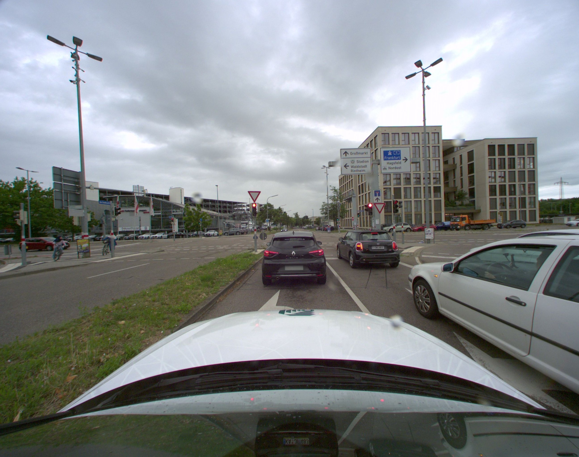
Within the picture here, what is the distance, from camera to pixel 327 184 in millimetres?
46193

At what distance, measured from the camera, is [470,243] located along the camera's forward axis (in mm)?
16475

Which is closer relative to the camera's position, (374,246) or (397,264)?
(374,246)

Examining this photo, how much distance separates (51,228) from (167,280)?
65.1 metres

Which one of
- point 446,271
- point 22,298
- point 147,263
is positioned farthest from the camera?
point 147,263

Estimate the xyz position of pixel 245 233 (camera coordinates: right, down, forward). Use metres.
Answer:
(-10.94, 1.30, 49.48)

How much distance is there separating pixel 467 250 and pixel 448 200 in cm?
7307

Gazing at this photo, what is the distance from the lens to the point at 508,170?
57427mm

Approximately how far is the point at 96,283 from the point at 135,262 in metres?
5.06

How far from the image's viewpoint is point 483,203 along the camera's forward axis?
192 ft

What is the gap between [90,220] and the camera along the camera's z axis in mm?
16312

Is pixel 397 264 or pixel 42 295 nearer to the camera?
pixel 42 295

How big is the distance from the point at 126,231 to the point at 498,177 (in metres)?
101

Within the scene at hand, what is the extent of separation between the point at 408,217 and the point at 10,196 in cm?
8266

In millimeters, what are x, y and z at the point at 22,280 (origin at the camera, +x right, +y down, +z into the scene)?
(-9334, 1820, 7457)

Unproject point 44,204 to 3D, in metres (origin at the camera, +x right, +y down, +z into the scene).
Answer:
(-46.99, -4.19, 40.85)

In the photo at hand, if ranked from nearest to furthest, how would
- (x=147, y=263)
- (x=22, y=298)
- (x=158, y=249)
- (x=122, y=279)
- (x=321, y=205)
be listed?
(x=22, y=298)
(x=122, y=279)
(x=147, y=263)
(x=158, y=249)
(x=321, y=205)

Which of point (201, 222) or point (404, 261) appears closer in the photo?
point (404, 261)

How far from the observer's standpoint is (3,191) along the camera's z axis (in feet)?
123

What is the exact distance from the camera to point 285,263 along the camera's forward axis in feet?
17.8

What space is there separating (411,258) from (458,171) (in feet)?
246

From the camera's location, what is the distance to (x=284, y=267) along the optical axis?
5.11 meters

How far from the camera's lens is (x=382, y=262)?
8.79 m
